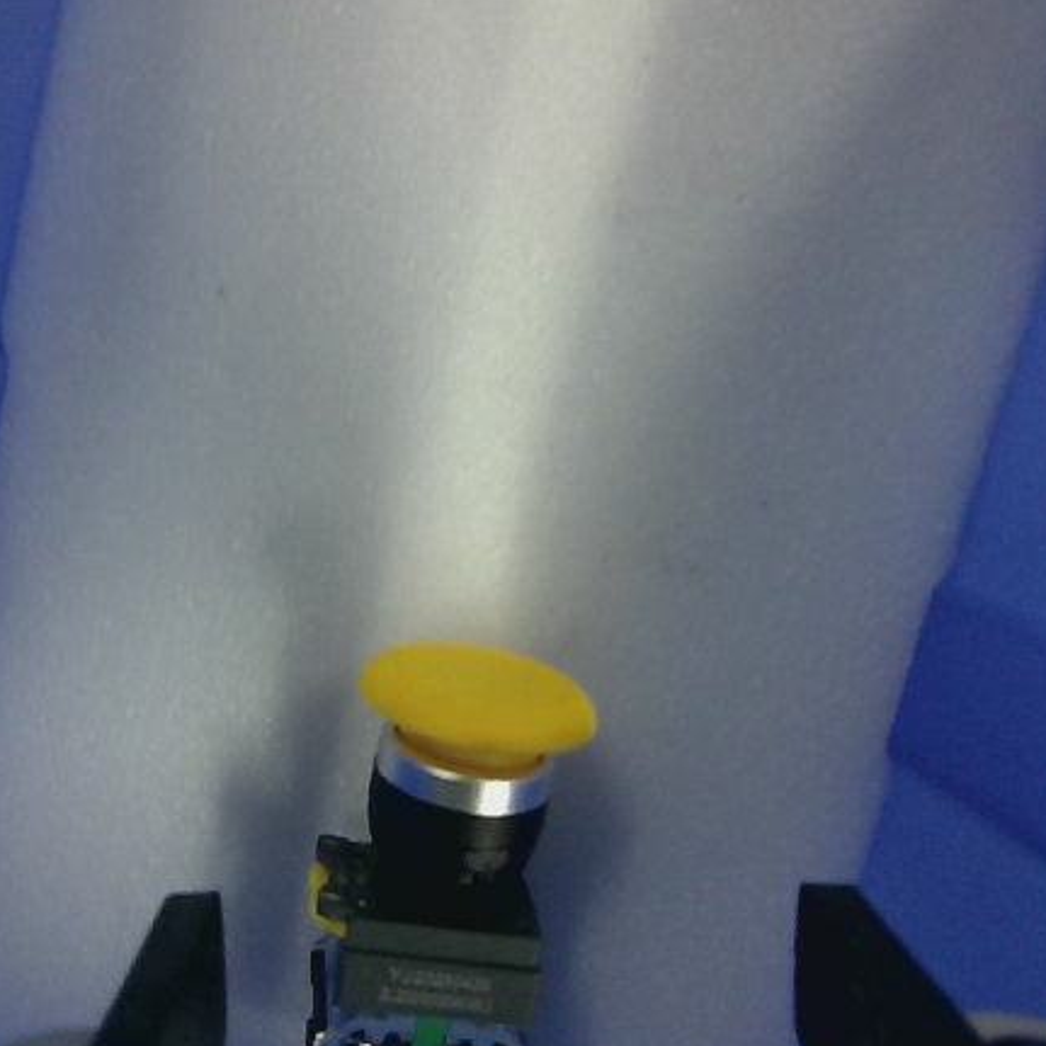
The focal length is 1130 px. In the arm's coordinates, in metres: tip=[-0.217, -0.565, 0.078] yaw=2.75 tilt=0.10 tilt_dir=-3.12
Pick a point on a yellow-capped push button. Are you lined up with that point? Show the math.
Yellow-capped push button: pixel (467, 840)
Spot straight below the gripper: (485, 876)
Gap right in the image ≈ -0.003 m
Gap up in the image ≈ 0.006 m
Image right, in the arm's axes = (cos(yaw), sin(yaw)) = (cos(2.75), sin(2.75)) = (-0.924, 0.382)
Image up, in the arm's axes = (-sin(yaw), cos(yaw)) = (-0.382, -0.924)
Move = gap right × image right + gap up × image up = -0.003 × (-0.924, 0.382) + 0.006 × (-0.382, -0.924) = (0.000, -0.007) m
Goal = tip + move = (-0.217, -0.565) + (0.000, -0.007) = (-0.217, -0.572) m
Distance to move = √(0.000² + (-0.007)²) = 0.007 m
Lined up (within 0.02 m)? 0.007 < 0.02, so yes
